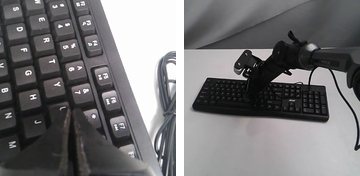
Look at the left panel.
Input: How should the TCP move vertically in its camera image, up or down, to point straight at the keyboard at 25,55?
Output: up
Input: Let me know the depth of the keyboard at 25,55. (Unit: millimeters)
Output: about 140 millimetres
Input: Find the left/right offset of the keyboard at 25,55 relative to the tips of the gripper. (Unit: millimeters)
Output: 35 millimetres to the left
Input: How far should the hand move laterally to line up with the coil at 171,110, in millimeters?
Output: 83 millimetres to the right
